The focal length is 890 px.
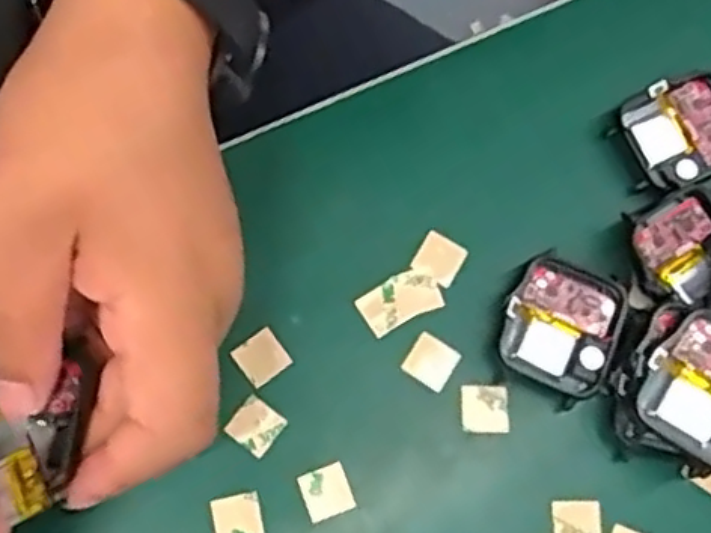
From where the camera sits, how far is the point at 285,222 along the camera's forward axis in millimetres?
315

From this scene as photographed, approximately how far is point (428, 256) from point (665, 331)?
3.17 inches

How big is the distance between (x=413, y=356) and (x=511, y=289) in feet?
0.134

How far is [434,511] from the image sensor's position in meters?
0.295

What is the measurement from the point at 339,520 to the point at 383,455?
2.5cm

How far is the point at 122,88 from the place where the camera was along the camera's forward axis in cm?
24.1

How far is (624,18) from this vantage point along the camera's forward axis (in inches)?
14.01

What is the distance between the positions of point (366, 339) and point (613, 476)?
93mm

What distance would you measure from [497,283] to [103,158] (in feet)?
0.483

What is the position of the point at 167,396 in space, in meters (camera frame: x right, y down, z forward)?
(-0.050, 0.035, 0.235)

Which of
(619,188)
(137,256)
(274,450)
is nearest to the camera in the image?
(137,256)

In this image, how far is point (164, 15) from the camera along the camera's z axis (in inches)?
10.18

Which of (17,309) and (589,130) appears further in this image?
(589,130)

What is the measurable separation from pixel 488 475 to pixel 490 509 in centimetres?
1.1

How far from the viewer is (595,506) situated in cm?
30.0

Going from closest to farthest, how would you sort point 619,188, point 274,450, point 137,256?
point 137,256, point 274,450, point 619,188

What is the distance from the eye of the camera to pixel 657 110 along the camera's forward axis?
0.329 m

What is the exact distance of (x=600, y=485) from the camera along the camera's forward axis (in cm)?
30.4

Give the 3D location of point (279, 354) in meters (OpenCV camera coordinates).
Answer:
(-0.026, 0.030, 0.304)

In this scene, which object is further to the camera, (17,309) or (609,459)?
(609,459)

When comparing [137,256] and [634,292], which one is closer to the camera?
[137,256]

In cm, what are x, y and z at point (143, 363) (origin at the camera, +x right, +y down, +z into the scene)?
(-5.6, 2.6, 23.4)

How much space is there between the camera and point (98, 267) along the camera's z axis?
0.235 m
